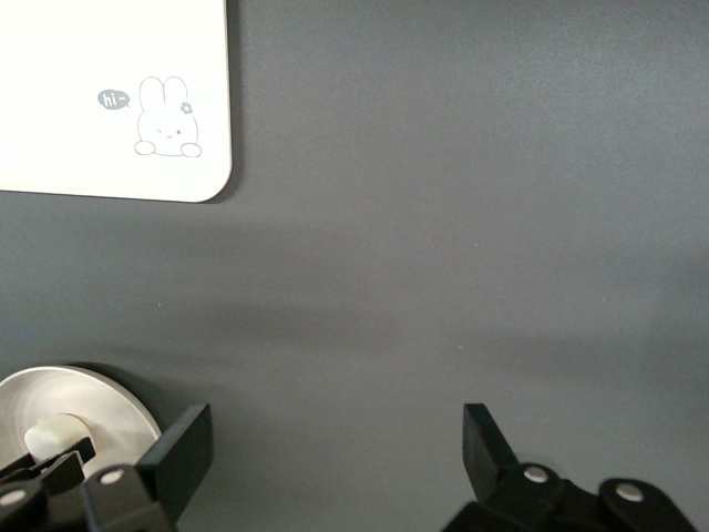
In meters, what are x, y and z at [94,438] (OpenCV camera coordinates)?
(-0.281, 0.182, 0.454)

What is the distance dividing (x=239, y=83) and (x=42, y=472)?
36.7 centimetres

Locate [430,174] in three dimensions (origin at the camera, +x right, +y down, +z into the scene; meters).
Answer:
(0.058, -0.075, 0.344)

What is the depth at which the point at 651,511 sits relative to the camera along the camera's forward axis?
0.09 m

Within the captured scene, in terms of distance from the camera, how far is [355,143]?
1.126 ft

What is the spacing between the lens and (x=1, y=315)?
42.7 centimetres

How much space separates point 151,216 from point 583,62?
37.0 cm

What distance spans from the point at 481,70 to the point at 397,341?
233 mm

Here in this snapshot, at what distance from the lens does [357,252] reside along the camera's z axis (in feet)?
1.21

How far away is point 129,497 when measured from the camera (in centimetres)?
10.0

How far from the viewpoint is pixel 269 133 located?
0.35 m

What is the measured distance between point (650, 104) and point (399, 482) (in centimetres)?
39.8

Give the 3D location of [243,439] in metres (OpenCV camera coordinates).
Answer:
(-0.117, 0.177, 0.439)

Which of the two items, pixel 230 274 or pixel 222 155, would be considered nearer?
pixel 222 155

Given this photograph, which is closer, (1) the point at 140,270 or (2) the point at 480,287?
(2) the point at 480,287

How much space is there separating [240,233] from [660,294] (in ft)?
1.17

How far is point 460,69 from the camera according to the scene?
32.0 centimetres

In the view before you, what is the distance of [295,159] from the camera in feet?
1.16

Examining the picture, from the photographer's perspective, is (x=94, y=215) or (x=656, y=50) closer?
(x=656, y=50)

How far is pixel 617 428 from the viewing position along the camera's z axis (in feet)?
1.28

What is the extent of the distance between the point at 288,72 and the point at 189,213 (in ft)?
0.48
